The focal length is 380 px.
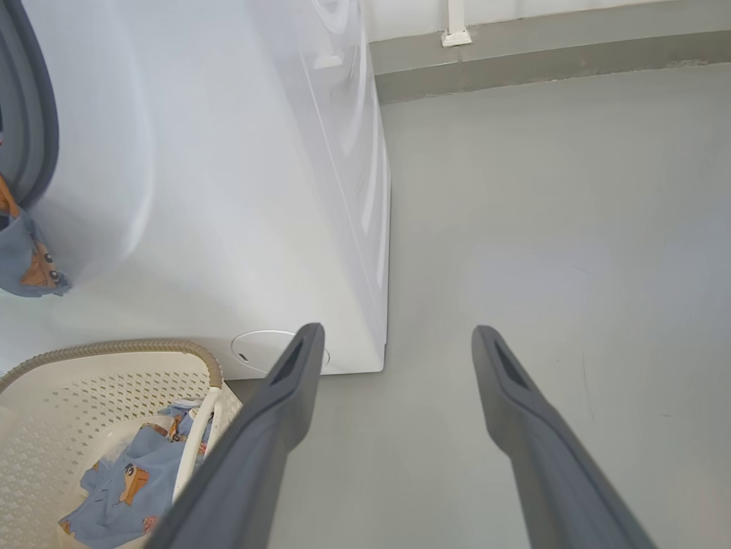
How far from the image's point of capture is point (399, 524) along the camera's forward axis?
351mm

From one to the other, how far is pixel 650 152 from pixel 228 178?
0.70 m

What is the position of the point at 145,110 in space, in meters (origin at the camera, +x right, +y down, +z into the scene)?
(-0.123, -0.091, 0.212)

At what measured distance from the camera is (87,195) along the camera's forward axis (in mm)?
283

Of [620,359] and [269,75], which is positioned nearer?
[269,75]

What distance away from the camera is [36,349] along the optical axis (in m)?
0.44

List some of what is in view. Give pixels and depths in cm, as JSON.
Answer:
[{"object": "grey skirting strip", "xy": [584, 54], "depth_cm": 79.3}, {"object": "basket", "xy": [50, 412], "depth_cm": 44.2}]

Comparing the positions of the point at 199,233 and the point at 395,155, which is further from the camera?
the point at 395,155

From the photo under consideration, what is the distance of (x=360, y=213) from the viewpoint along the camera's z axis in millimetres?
362

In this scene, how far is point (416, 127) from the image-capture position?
0.82 metres

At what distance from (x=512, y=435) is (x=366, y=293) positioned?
288mm

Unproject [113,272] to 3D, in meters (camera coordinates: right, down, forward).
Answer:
(-0.211, -0.001, 0.322)

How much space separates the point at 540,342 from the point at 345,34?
15.54 inches

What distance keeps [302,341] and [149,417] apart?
49.9cm

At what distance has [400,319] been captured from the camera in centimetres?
49.7

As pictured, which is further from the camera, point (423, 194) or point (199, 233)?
point (423, 194)

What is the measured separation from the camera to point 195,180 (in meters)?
0.24

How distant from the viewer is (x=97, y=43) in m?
0.20
